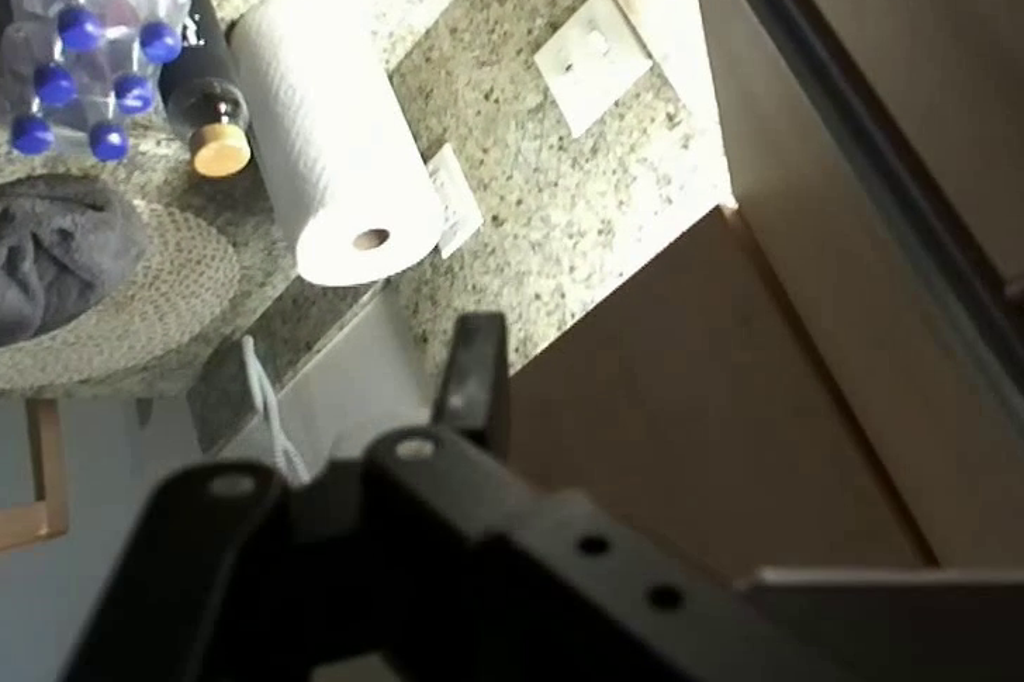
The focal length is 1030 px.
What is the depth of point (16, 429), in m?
1.624
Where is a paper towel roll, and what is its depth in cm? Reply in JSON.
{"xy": [336, 137], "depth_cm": 103.8}
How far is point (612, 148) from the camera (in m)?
1.043
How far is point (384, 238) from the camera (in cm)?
108.9
